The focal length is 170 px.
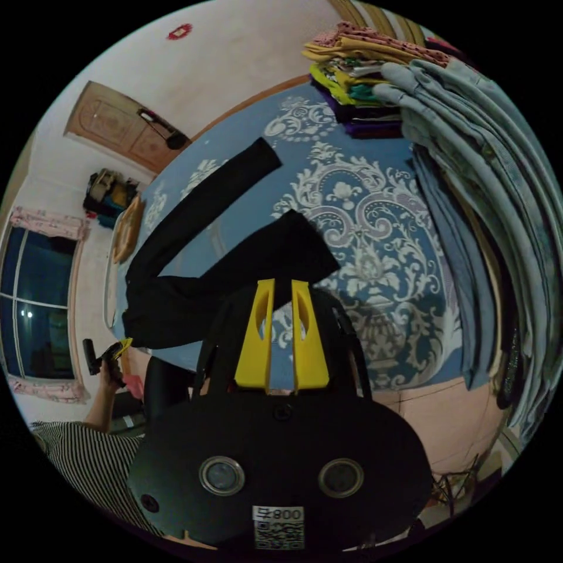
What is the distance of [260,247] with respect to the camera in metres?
0.345

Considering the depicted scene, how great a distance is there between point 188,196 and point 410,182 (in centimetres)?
68.1

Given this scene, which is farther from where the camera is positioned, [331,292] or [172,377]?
[172,377]

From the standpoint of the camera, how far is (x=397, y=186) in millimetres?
235

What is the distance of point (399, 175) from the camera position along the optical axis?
234mm

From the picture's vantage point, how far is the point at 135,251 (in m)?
0.765

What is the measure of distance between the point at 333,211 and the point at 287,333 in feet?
0.810

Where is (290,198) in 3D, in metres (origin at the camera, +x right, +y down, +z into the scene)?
(0.022, -0.193, 0.333)

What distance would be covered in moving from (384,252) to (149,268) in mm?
799

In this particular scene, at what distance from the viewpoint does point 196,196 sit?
487 millimetres

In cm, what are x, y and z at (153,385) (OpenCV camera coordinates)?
(-50.7, 39.4, 47.2)

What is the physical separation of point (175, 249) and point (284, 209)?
416mm

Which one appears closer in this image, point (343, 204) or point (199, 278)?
point (343, 204)

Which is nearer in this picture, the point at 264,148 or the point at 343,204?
the point at 343,204

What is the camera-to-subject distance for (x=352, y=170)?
276mm

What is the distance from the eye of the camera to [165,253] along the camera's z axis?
0.525 m

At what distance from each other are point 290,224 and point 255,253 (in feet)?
0.313

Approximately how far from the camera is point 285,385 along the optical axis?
0.957 feet

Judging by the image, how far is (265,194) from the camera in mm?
364

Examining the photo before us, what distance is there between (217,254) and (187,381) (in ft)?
2.007

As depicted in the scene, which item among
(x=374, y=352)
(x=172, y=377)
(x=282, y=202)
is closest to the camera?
(x=374, y=352)

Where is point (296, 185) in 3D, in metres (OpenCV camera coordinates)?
(0.037, -0.228, 0.329)

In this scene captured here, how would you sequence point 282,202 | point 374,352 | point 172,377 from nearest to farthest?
point 374,352 < point 282,202 < point 172,377
